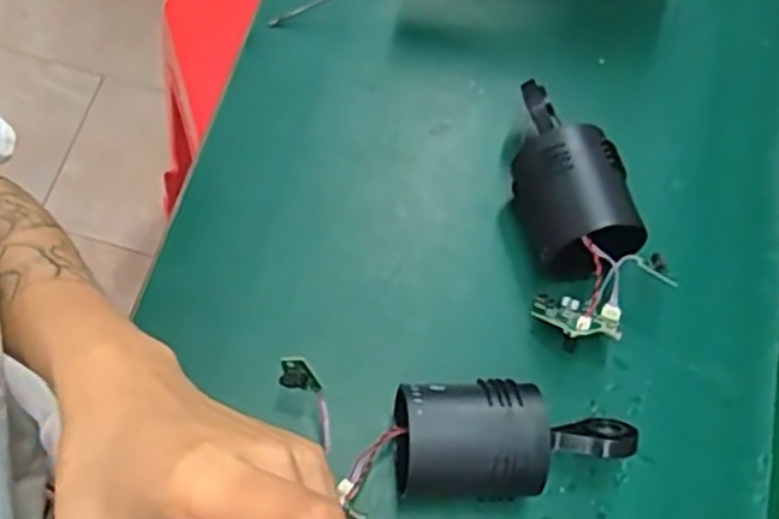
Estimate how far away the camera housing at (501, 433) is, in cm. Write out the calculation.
Endpoints: (396, 441), (638, 441)
True span: about 11.6 cm
Apparent span = 638 - 396 = 242 px
Focal length: about 830 px
Depth = focal length * true span / apparent span = 830 * 11.6 / 242 = 39.8 cm
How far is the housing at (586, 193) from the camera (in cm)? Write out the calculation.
Endpoints: (532, 80), (605, 261)
True span: about 10.7 cm
Apparent span = sqrt((605 - 532)^2 + (261 - 80)^2) = 195 px
Depth = focal length * true span / apparent span = 830 * 10.7 / 195 = 45.5 cm
